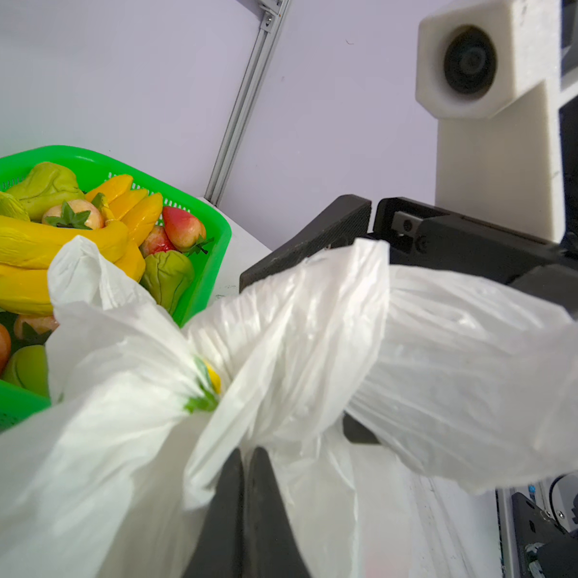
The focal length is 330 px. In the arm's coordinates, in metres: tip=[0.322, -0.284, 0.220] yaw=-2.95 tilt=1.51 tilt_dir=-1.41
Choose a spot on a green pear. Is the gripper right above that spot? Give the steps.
Green pear: pixel (28, 370)
Spot straight below the gripper: (246, 473)
Offset right in the image ≈ -0.115 m
Offset up in the image ≈ 0.119 m
Image right, in the arm's axes = (cos(yaw), sin(yaw)) = (cos(-2.95), sin(-2.95)) = (-0.982, -0.190)
Image up, in the arm's axes = (-sin(yaw), cos(yaw)) = (0.190, -0.982)
Move = offset right * image right + offset up * image up = -0.115 * (-0.982, -0.190) + 0.119 * (0.190, -0.982) = (0.136, -0.095) m
Goal = tip + move = (0.322, -0.284) + (0.136, -0.095) = (0.458, -0.379) m
Distance to move = sqrt(0.136^2 + (-0.095)^2) = 0.166 m
Lined up (within 0.02 m)? 0.166 >= 0.02, so no
